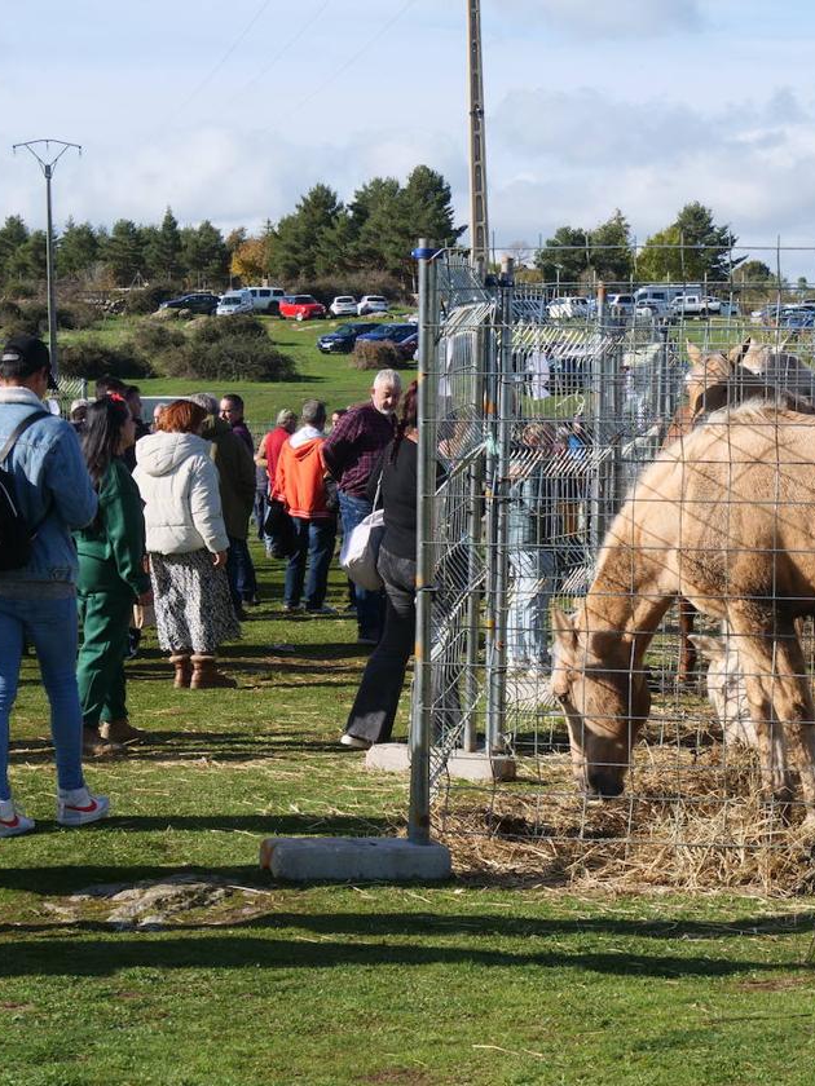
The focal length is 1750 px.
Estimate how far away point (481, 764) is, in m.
8.484
